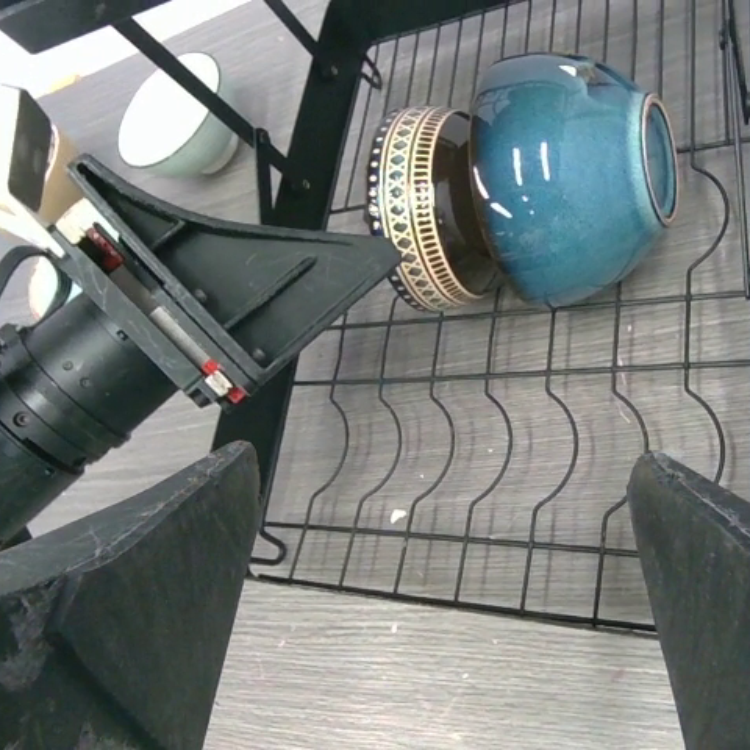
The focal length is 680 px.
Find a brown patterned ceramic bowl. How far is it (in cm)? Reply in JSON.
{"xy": [421, 194], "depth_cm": 32.0}
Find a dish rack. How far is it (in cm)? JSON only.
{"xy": [452, 430], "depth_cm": 39.0}
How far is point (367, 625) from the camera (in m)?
0.383
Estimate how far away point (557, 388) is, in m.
0.375
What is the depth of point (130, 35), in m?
0.298
